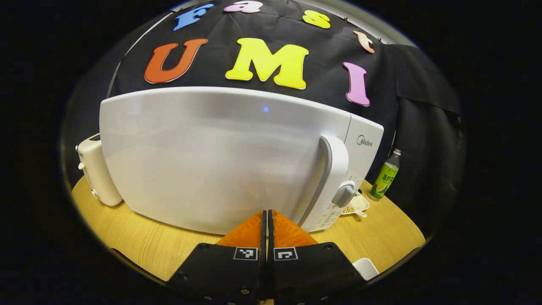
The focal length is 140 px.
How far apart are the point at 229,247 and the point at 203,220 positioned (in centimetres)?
12.3

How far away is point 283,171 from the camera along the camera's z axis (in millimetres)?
130

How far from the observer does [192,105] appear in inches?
3.66

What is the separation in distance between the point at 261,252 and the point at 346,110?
0.66m

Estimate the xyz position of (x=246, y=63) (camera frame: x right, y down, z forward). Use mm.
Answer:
(-90, -402, 413)

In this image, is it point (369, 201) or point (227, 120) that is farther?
point (369, 201)

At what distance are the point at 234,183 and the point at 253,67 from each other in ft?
1.69

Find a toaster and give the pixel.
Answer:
(95, 170)

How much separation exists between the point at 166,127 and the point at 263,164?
101 millimetres

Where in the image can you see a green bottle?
(385, 175)

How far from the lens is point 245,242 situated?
0.251ft

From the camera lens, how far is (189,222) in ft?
0.51

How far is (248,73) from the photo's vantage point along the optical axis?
429 mm

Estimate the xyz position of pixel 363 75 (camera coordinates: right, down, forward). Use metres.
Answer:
(0.509, -0.482, 0.467)

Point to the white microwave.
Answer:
(220, 156)

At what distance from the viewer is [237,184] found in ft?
0.43

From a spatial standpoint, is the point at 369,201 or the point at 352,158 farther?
the point at 369,201

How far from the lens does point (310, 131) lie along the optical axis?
116 millimetres

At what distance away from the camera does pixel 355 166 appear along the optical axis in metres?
0.14

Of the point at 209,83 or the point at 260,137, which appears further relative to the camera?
the point at 209,83
